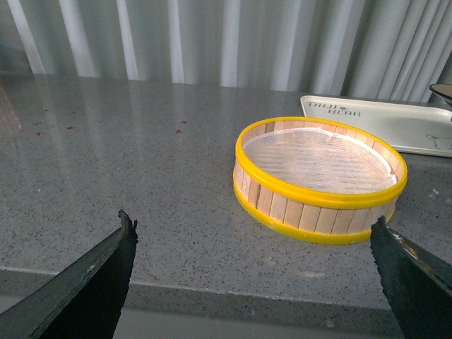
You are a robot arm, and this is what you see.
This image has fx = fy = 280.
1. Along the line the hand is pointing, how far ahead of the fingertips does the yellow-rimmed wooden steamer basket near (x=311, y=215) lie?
around 16.3 centimeters
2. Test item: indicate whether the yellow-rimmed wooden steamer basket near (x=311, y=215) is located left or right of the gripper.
right
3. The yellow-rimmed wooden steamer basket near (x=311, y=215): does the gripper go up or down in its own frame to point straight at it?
down
